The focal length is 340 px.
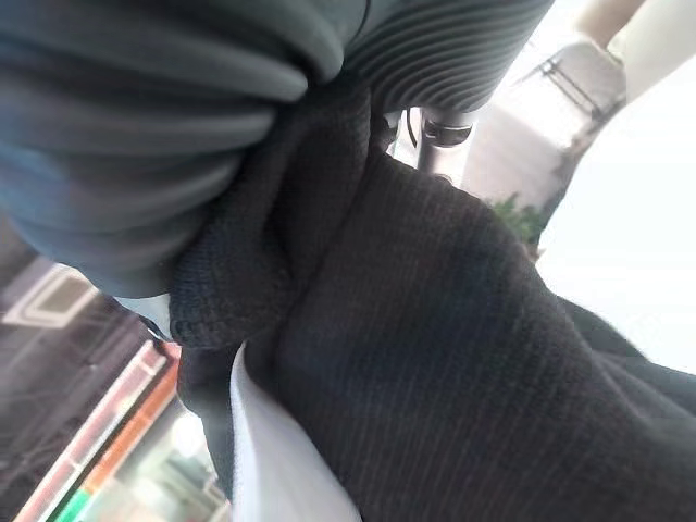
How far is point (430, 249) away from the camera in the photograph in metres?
0.07

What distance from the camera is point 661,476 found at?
62 mm

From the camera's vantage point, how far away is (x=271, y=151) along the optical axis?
0.205ft

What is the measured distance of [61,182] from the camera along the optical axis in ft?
0.17

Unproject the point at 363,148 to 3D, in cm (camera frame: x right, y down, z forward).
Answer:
(0.6, -2.5, 6.7)

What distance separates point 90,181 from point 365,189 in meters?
0.05

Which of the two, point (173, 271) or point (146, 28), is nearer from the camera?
point (146, 28)

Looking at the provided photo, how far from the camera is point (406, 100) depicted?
0.09 m

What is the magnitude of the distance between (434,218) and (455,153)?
0.219ft

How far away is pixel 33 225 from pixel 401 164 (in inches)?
2.75

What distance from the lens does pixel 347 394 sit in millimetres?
71

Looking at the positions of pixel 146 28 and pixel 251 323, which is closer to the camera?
pixel 146 28

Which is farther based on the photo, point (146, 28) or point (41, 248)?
point (41, 248)

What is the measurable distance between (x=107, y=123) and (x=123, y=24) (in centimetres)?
1.3

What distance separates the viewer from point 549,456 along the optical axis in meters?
0.07

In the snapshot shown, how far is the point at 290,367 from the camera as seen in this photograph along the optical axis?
0.07m

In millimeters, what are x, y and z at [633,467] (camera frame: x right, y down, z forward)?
(55, 35, 63)

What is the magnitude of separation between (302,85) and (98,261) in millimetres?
49

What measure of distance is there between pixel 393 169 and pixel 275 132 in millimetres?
26

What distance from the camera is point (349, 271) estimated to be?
6.7cm

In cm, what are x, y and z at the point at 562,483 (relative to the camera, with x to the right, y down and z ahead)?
(4.3, 3.8, 6.4)
